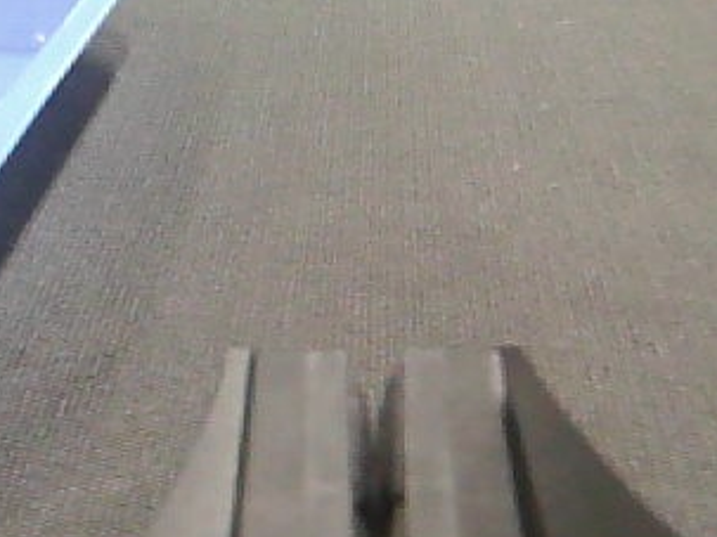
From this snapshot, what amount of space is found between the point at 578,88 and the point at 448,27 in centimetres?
8.2

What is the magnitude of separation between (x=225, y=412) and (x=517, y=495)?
2.6cm

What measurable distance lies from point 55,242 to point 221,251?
0.174ft

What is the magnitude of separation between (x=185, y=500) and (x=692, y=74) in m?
0.439

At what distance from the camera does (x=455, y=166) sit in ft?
1.390

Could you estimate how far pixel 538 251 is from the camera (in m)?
0.379

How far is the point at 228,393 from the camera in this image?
106mm

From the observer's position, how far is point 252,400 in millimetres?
105

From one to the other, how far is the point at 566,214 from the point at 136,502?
18.3cm

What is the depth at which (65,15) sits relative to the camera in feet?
1.588

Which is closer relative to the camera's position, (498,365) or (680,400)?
(498,365)

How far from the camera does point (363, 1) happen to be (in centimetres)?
55.7

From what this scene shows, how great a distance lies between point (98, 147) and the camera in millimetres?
429

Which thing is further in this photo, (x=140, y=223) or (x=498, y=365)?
(x=140, y=223)

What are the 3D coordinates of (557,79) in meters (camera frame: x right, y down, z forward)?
(0.084, -0.080, 0.488)

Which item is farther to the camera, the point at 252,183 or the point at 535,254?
the point at 252,183

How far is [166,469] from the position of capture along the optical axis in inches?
11.57

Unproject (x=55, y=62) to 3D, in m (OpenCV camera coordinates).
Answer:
(-0.109, -0.074, 0.418)

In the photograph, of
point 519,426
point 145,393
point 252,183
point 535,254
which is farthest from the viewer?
point 252,183

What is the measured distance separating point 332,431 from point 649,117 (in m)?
0.386

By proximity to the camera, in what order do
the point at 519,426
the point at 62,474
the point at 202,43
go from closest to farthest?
the point at 519,426
the point at 62,474
the point at 202,43

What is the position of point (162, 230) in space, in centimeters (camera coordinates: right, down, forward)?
(-6.4, -1.3, 38.5)

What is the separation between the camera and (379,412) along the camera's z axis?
0.107 meters
